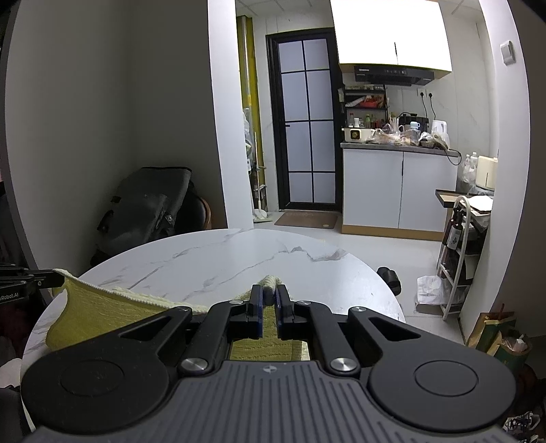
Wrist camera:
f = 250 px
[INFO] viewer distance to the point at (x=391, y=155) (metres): 1.72
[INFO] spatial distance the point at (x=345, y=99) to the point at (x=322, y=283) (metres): 2.22
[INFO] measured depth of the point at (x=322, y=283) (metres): 0.37
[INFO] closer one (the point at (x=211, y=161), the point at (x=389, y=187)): point at (x=211, y=161)
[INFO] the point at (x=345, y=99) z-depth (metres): 2.06
